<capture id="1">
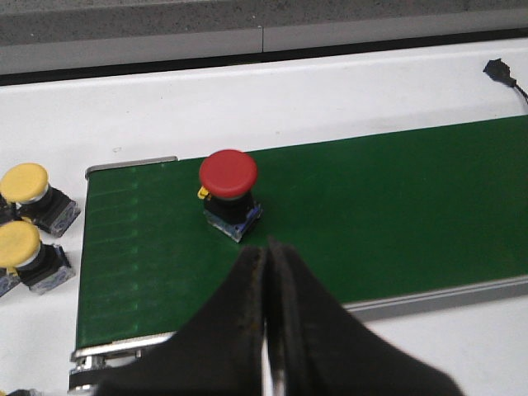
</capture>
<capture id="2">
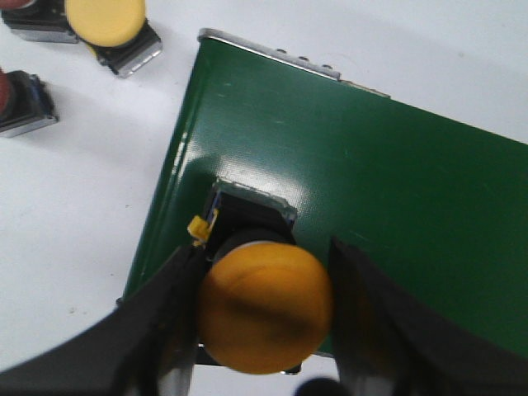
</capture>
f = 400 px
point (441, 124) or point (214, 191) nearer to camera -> Looks like point (214, 191).
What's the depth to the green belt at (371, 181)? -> Depth: 23.3 centimetres.
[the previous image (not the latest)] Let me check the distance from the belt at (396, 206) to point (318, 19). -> I'd say 25.8 centimetres.
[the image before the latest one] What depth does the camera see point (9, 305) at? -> It's 36.0 centimetres away.
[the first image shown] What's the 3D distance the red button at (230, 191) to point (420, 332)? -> About 21.9 centimetres apart.
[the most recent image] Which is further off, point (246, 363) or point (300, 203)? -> The farther one is point (300, 203).
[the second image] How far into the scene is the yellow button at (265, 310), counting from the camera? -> 10.6 centimetres from the camera.
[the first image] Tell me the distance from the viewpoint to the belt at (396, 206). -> 33.7 centimetres or so.
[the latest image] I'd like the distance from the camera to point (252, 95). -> It's about 22.0 centimetres away.
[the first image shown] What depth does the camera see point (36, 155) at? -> Roughly 44.5 centimetres from the viewpoint.
